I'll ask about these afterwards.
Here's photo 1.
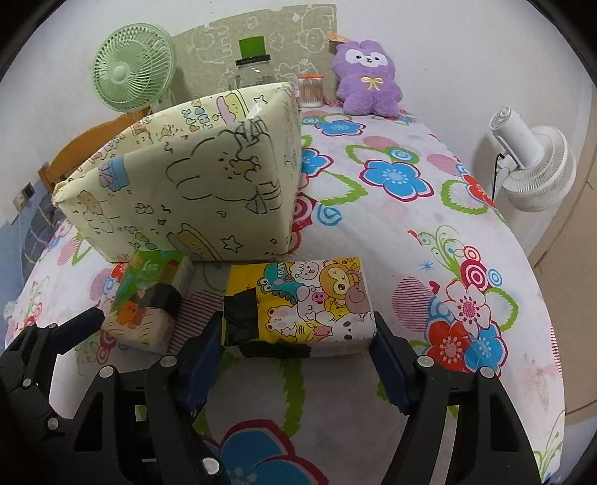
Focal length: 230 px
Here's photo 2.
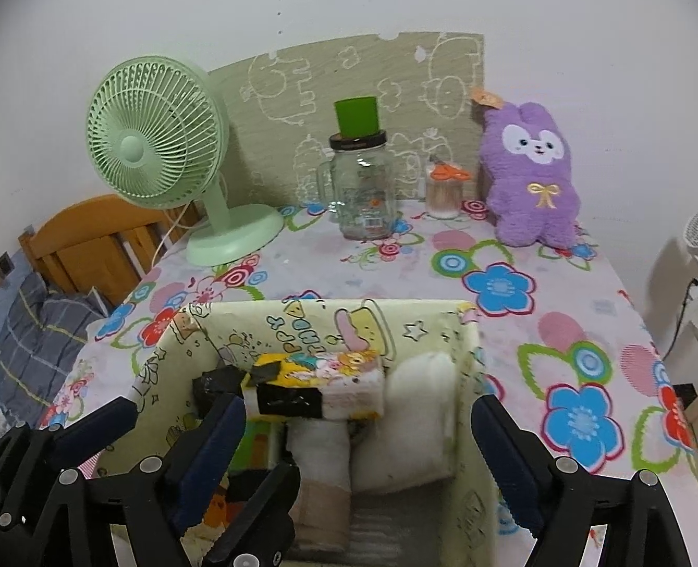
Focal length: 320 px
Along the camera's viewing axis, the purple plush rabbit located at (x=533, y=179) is 34.2 centimeters out.
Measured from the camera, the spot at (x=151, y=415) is 15.8 centimeters away.
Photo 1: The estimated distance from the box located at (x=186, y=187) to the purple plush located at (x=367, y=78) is 43.1 centimeters.
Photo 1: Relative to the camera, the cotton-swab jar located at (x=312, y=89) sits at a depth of 40.7 centimeters.
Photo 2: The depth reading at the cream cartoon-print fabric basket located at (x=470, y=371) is 14.0 centimeters.
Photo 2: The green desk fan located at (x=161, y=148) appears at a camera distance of 30.0 centimeters.
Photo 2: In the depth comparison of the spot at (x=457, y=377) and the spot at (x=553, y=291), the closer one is the spot at (x=457, y=377).
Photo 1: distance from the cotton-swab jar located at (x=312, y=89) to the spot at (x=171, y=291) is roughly 48.9 centimeters
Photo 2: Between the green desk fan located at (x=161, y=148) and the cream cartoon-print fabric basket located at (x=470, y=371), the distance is 37.3 centimeters.
